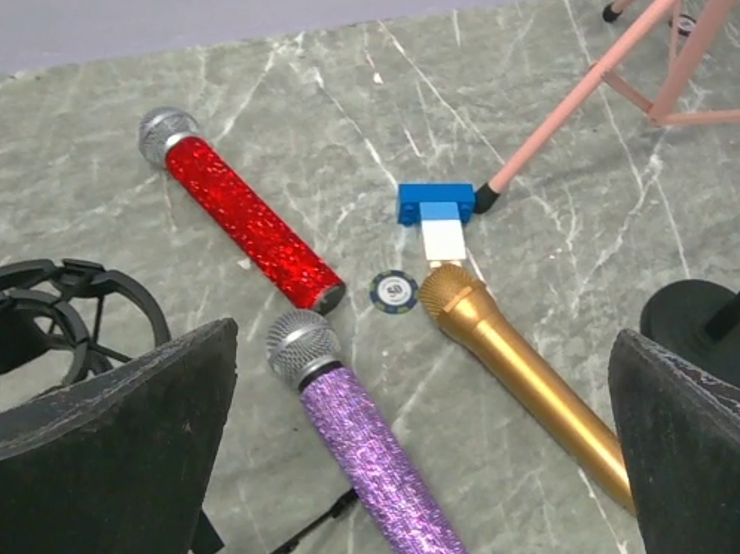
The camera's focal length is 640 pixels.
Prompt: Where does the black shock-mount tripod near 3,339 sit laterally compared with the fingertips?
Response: Left: 156 mm

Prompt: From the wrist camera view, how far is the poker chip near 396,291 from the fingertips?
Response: About 371 mm

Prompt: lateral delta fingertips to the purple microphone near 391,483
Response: Left: 29 mm

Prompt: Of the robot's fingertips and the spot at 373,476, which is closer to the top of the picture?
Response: The robot's fingertips

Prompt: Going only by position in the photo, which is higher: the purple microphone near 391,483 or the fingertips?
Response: The fingertips

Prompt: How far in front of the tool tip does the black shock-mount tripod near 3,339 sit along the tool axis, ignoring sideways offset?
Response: About 42 mm

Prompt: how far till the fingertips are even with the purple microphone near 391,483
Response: About 65 mm

